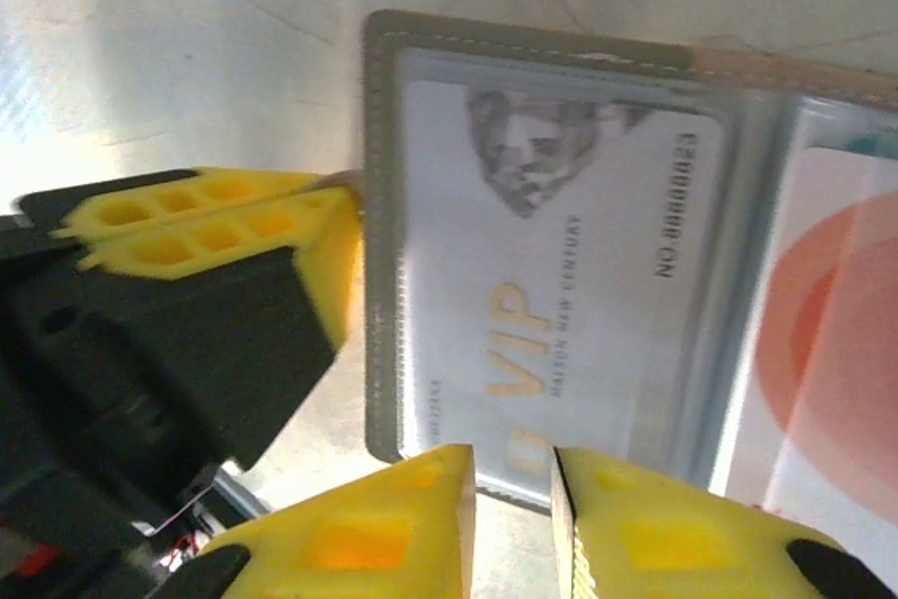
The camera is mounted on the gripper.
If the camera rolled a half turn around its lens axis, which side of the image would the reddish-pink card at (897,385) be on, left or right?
Left
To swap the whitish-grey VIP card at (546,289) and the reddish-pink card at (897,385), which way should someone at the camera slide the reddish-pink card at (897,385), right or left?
Left
